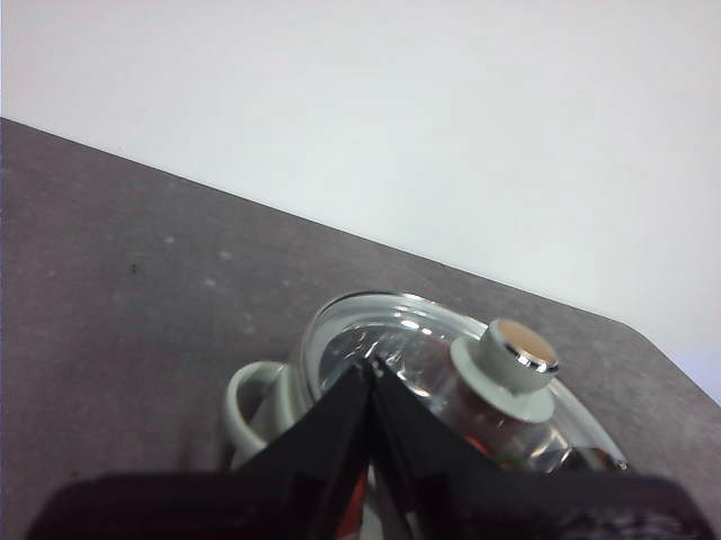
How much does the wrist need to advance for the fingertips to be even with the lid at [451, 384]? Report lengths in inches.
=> Still 5.8 inches.
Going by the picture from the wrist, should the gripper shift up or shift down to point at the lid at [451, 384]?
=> Down from the camera's view.
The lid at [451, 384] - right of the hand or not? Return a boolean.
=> true
